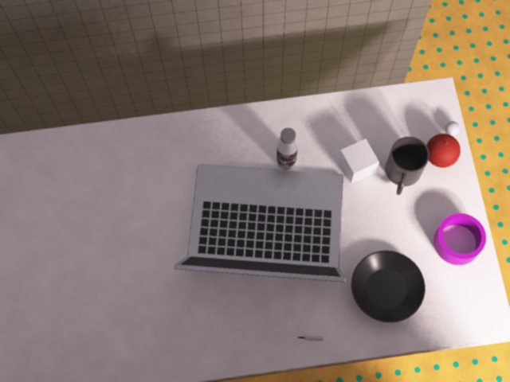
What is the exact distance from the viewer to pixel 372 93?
1.795 metres

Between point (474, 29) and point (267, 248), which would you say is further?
point (474, 29)

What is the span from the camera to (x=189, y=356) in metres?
1.602

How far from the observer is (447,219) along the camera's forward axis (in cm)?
164.3

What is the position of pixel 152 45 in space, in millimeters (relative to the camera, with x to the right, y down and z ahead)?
(-240, -341, 1945)

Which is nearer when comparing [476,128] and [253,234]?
[253,234]

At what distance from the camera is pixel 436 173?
5.671ft

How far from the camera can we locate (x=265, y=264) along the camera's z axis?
1.594m

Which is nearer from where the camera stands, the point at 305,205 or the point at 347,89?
the point at 305,205

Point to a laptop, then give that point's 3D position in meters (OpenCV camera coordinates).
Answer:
[266, 223], at (0.023, 0.066, 1.682)

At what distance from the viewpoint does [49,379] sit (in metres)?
1.590

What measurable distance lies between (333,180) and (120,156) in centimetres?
45.0

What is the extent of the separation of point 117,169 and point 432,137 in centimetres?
65.8

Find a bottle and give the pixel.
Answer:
(287, 149)

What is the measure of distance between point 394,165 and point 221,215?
1.194 feet

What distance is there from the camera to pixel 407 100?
178.8cm

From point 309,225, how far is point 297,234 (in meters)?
0.031

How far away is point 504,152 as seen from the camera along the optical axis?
252.8 centimetres

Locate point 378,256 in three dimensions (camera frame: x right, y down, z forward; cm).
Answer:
(24.6, 13.1, 164.8)
